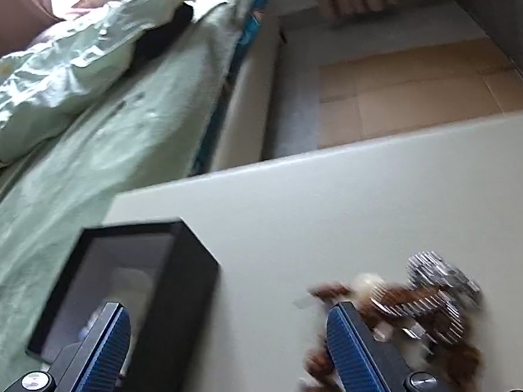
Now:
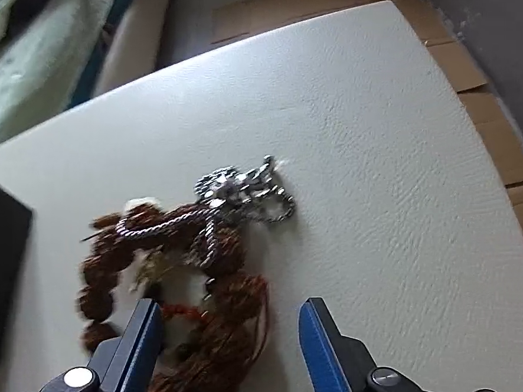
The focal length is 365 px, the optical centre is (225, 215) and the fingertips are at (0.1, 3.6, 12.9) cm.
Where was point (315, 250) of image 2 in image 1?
[496, 333]
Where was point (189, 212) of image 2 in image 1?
[429, 296]
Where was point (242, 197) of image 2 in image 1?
[458, 286]
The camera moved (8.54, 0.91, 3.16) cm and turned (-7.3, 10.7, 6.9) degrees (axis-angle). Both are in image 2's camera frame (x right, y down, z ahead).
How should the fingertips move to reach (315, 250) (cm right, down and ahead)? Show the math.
Same point in image 1: (496, 333)
Lens distortion: too large to triangulate
Depth ~ 14.6 cm
Right of the camera = (x - centre x) * depth / focal length = (315 - 225) * 14.6 / 365 = 3.6 cm
Down from the camera = (y - centre y) * depth / focal length = (250 - 215) * 14.6 / 365 = 1.4 cm
From the fingertips = (right, down, depth) - fingertips = (3.6, 1.4, 14.6) - (0.1, 3.6, 12.9) = (3.5, -2.2, 1.7) cm
Is that point where the fingertips would close? no
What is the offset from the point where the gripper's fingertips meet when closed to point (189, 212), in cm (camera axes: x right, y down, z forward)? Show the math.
Same point in image 1: (429, 296)
Lens distortion: too large to triangulate
Depth ~ 13.7 cm
Right of the camera = (x - centre x) * depth / focal length = (189 - 225) * 13.7 / 365 = -1.4 cm
Down from the camera = (y - centre y) * depth / focal length = (212 - 215) * 13.7 / 365 = -0.1 cm
From the fingertips = (right, down, depth) - fingertips = (-1.4, -0.1, 13.7) - (0.1, 3.6, 12.9) = (-1.5, -3.7, 0.8) cm
Is that point where the fingertips would close? no
